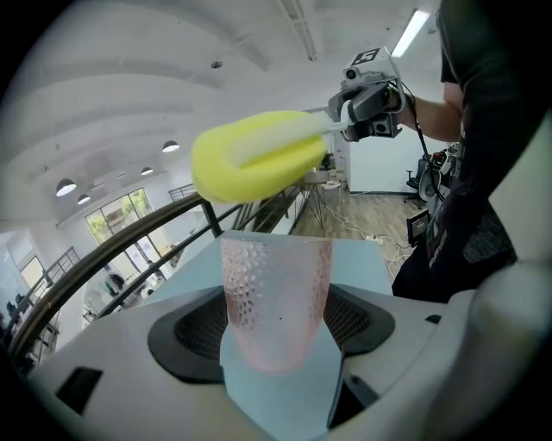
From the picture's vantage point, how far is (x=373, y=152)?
247.5 centimetres

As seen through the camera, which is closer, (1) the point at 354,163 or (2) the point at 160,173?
(1) the point at 354,163

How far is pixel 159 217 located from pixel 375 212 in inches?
118.21

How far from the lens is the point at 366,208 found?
2.366 m

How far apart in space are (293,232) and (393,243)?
146.8cm

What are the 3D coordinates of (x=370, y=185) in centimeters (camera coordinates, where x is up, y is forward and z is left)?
(93.5, 289.9, -249.3)

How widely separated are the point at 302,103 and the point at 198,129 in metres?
3.634

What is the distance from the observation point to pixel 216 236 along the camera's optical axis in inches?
34.49

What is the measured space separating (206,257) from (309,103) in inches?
145.61

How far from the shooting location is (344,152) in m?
3.480

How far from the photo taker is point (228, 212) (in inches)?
40.64

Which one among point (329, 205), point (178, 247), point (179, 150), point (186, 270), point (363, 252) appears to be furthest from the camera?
point (179, 150)

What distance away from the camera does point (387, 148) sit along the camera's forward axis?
226.6cm

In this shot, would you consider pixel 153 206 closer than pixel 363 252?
No

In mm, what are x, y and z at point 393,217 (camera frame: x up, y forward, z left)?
(69, 1854, -2120)

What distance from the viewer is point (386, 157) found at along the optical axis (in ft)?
7.779

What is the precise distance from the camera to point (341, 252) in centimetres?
46.3

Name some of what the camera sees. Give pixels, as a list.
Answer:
- dimpled cup (276, 292)
